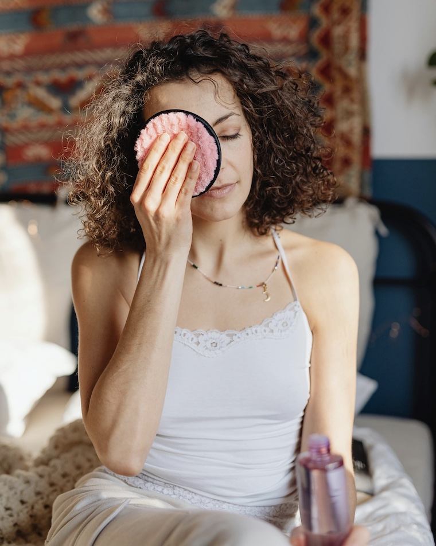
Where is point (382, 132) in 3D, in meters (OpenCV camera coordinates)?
(0.59, -0.51, 2.25)

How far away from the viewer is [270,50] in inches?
89.1

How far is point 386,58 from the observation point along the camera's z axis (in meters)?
2.20

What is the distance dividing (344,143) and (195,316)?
1142 mm

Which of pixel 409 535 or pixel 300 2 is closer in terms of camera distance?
pixel 409 535

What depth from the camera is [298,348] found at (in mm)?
1297

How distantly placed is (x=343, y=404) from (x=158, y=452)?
0.40m

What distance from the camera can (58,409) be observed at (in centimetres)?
217

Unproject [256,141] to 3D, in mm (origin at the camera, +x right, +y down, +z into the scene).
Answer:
(87, -298, 1416)

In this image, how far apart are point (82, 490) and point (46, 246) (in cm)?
132

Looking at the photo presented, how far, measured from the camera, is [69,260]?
2.36 meters

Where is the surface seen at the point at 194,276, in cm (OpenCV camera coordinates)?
(-5, 1, 140)

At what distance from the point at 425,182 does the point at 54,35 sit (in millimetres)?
1541

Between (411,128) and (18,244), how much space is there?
59.4 inches

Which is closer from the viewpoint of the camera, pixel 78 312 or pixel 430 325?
pixel 78 312

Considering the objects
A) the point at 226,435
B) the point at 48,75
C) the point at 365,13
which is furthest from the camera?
the point at 48,75

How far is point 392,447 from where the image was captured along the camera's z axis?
75.2 inches

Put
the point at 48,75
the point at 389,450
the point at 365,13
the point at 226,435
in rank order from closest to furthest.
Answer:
the point at 226,435 → the point at 389,450 → the point at 365,13 → the point at 48,75

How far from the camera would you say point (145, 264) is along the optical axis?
45.6 inches

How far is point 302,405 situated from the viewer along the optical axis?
50.8 inches

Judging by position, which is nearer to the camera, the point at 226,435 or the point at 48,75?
the point at 226,435

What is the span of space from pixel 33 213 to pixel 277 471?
5.09 ft

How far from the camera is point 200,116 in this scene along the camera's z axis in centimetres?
120
